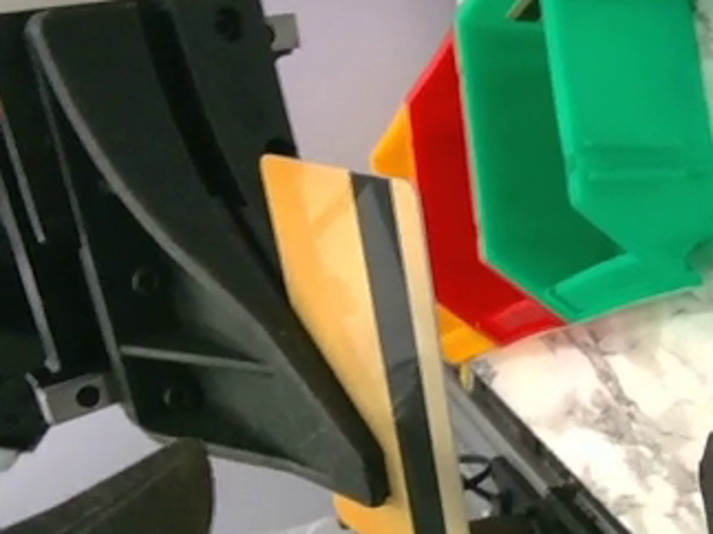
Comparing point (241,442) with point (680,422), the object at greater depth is point (680,422).
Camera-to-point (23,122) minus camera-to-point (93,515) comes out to 9.6 cm.
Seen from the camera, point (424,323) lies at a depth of 14.3 cm.
